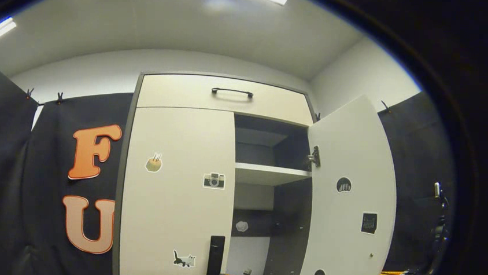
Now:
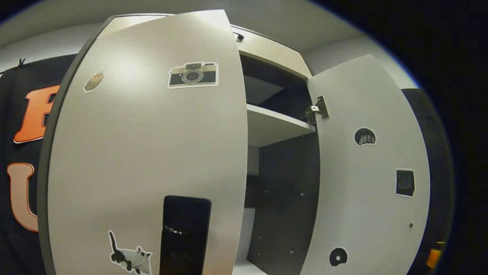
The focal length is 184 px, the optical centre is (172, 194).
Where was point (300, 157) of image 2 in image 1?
[302, 196]
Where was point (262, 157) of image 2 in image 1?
[276, 195]
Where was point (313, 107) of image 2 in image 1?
[310, 156]
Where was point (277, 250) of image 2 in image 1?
[283, 270]
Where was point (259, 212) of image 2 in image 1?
[272, 240]
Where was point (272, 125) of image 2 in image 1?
[276, 175]
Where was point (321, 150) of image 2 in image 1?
[313, 193]
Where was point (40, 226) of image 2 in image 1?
[114, 252]
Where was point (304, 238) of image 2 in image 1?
[300, 261]
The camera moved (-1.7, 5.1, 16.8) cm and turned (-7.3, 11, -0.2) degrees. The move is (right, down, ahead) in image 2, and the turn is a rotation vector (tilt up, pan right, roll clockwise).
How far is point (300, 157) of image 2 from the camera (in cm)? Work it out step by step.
In image 1: (302, 196)
Lens distortion: too large to triangulate
Estimated depth ≈ 36.6 cm
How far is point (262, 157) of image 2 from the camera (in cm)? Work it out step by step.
In image 1: (276, 195)
Lens distortion: too large to triangulate
Estimated depth ≈ 54.9 cm
